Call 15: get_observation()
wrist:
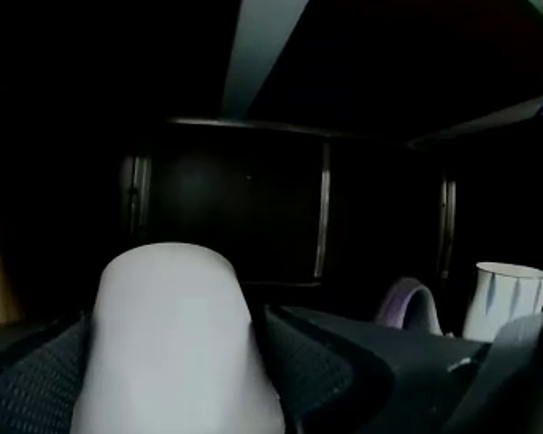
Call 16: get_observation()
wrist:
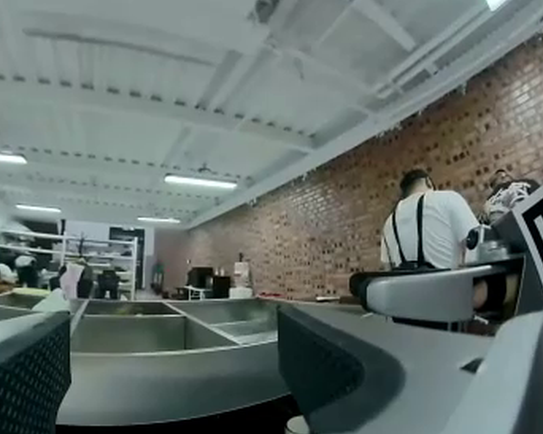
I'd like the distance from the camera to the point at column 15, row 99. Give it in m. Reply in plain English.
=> From the viewpoint of this photo, the point at column 15, row 99 is 1.251 m away.
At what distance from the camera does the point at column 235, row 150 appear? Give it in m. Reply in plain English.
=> The distance from the camera to the point at column 235, row 150 is 3.621 m.
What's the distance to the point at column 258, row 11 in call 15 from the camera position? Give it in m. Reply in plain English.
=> Relative to the camera, the point at column 258, row 11 in call 15 sits at a depth of 0.156 m.
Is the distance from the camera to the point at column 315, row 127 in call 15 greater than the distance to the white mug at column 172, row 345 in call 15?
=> Yes
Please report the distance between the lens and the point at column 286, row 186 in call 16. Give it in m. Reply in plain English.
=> Judging by eye, the point at column 286, row 186 in call 16 is 4.069 m from the camera.
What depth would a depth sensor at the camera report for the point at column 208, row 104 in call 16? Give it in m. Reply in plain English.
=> The camera depth at the point at column 208, row 104 in call 16 is 2.441 m.
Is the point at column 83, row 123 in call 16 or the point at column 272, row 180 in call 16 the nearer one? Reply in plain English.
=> Out of the point at column 83, row 123 in call 16 and the point at column 272, row 180 in call 16, closest to the camera is the point at column 83, row 123 in call 16.
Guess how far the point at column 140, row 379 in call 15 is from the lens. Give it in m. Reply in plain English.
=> The range from the camera to the point at column 140, row 379 in call 15 is 0.059 m.
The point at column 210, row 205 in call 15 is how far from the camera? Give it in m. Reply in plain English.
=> Along the camera's viewing axis, the point at column 210, row 205 in call 15 is 0.427 m out.
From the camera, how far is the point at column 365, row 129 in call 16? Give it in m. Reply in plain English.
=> The estimated depth of the point at column 365, row 129 in call 16 from the camera is 2.910 m.
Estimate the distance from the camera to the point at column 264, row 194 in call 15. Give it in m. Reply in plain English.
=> In camera coordinates, the point at column 264, row 194 in call 15 has a depth of 0.458 m.
